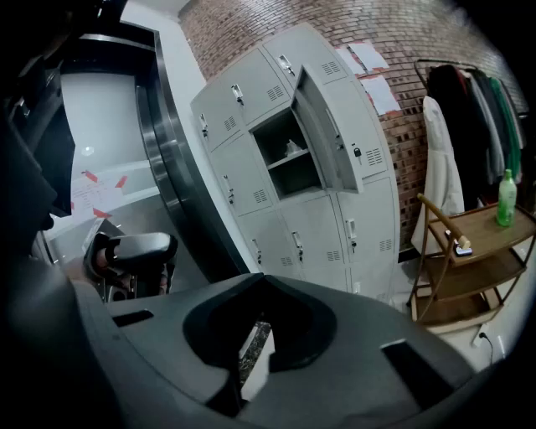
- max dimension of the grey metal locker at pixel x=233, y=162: 42.6 centimeters
